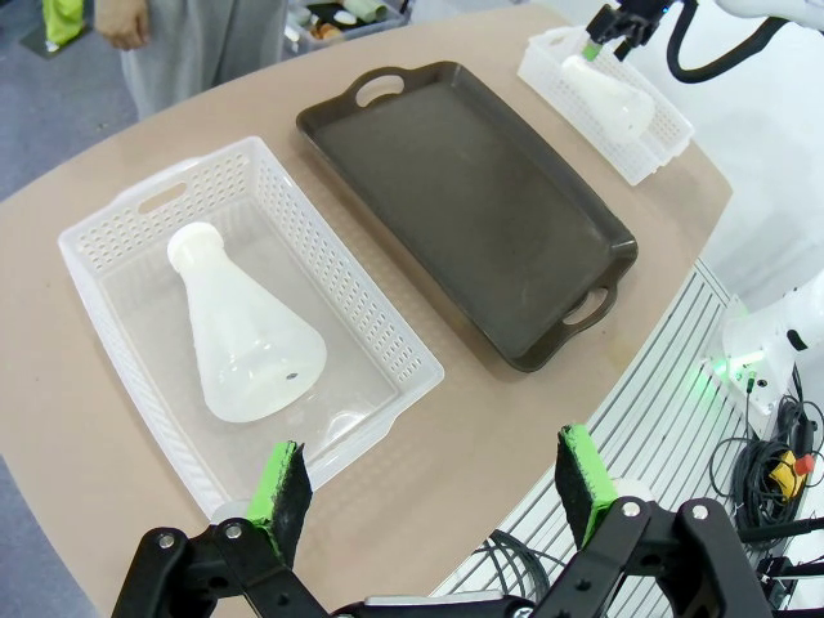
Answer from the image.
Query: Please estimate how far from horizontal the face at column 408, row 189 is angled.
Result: approximately 1 degree
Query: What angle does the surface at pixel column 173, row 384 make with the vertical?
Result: approximately 89 degrees
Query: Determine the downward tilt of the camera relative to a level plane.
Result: approximately 62 degrees
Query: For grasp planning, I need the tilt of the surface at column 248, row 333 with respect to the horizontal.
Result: approximately 21 degrees
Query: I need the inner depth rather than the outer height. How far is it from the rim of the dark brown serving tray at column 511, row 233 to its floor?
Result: approximately 0.9 inches
